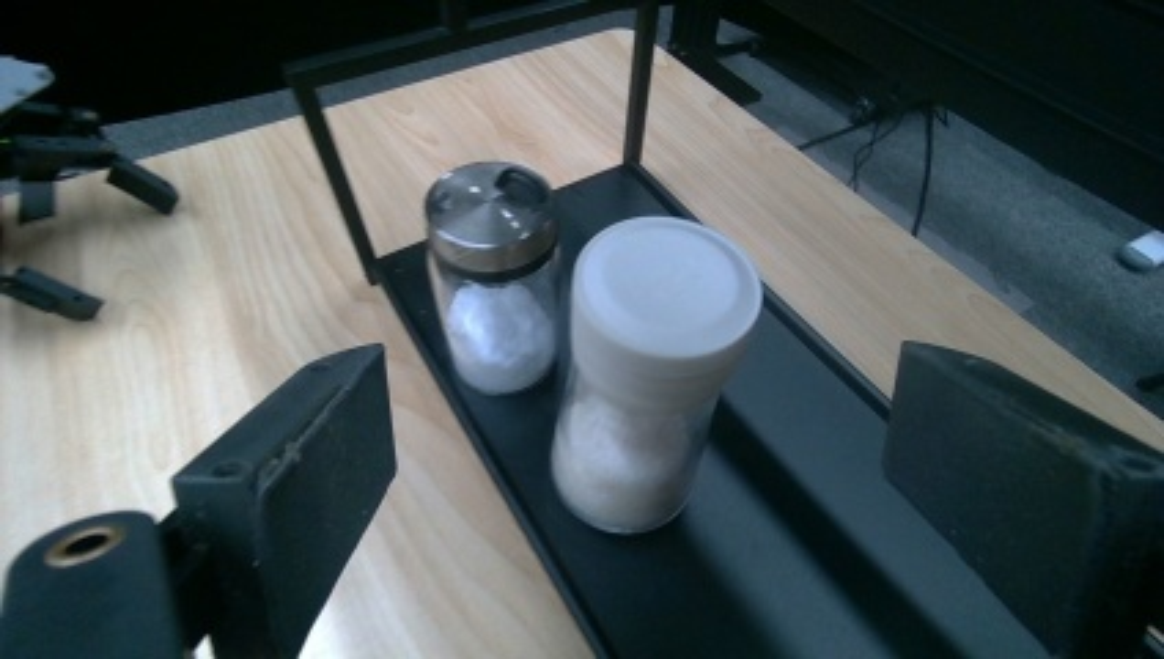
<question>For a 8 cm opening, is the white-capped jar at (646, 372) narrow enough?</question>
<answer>Yes.</answer>
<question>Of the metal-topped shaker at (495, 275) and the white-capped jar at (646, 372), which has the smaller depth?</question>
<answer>The white-capped jar.</answer>
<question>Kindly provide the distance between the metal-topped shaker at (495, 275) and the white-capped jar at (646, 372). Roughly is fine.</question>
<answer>9 cm.</answer>
